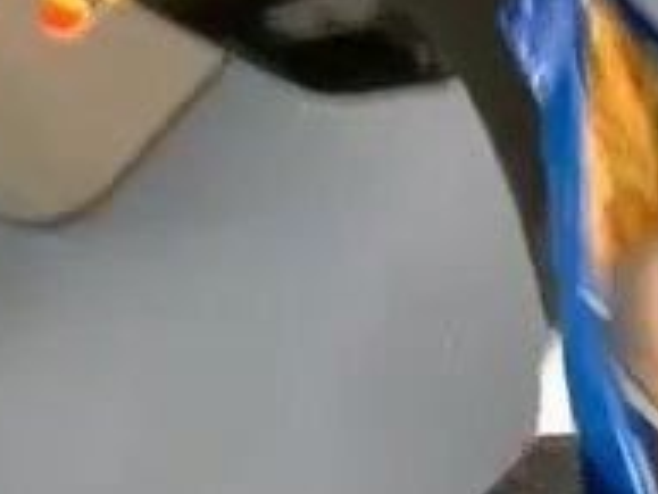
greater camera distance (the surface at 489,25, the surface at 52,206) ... the surface at 52,206
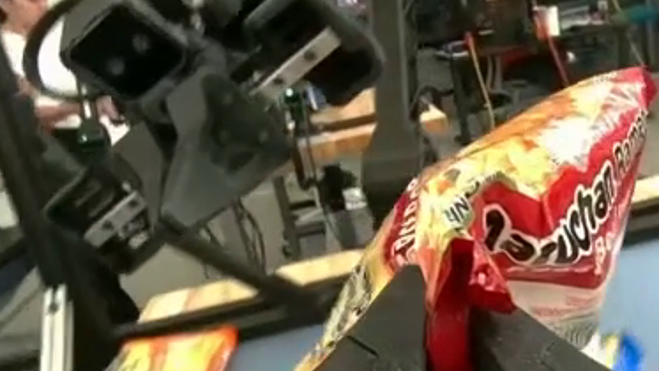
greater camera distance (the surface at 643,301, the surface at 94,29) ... the surface at 643,301
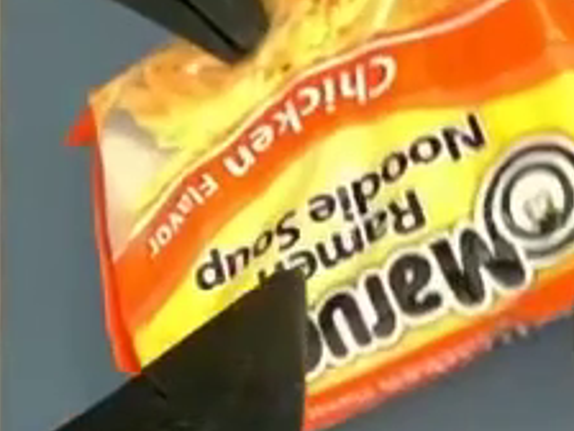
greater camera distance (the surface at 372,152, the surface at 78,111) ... the surface at 78,111
